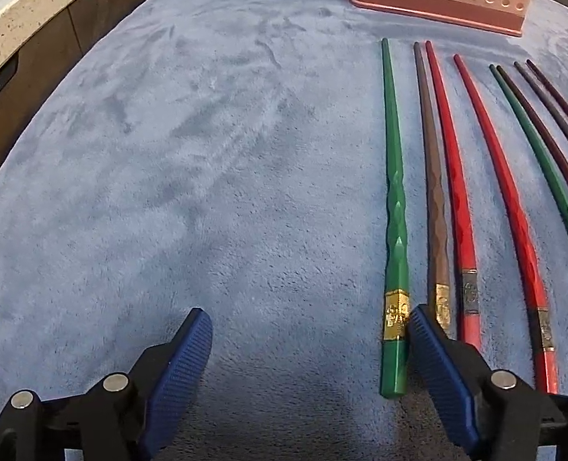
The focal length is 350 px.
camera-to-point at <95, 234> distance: 0.144 m
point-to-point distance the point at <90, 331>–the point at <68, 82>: 0.200 m
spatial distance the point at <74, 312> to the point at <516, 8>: 0.413 m
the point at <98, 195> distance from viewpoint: 0.156 m
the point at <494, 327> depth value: 0.118 m
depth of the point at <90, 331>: 0.121 m
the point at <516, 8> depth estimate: 0.236 m
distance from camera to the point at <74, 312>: 0.125 m
